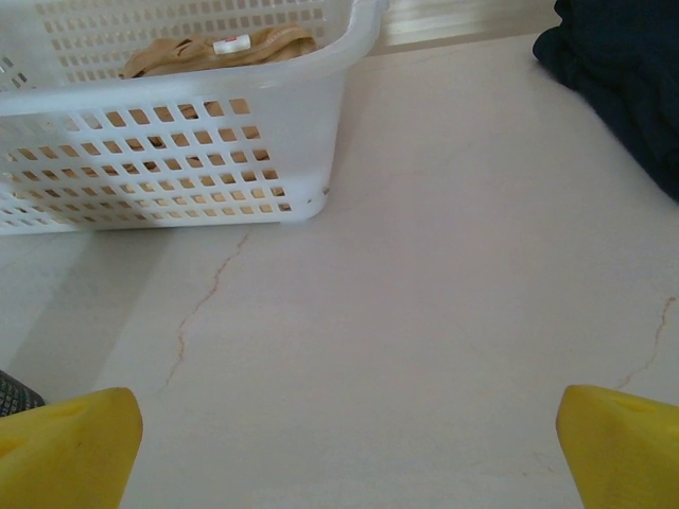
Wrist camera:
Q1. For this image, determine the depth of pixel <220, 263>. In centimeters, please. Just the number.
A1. 23.1

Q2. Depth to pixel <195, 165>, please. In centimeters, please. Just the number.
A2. 19.1

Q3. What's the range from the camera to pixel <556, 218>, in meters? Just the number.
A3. 0.219

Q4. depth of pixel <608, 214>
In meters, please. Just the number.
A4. 0.216

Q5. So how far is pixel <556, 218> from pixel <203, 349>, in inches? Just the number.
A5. 7.5

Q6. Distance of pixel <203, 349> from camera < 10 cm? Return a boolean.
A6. false

